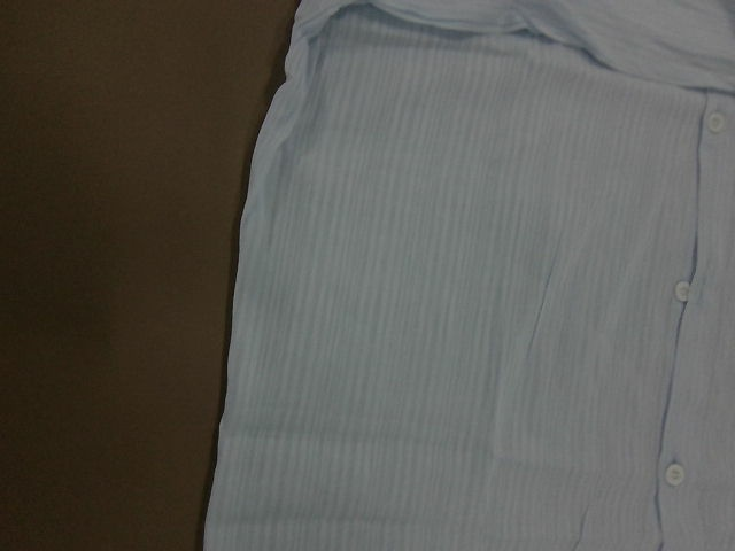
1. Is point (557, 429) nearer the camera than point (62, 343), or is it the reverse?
point (62, 343)
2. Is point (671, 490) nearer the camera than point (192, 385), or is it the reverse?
point (192, 385)
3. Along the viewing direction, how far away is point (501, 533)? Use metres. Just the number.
0.292
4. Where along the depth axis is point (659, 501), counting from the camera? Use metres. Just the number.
0.309
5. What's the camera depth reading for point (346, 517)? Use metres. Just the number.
0.276
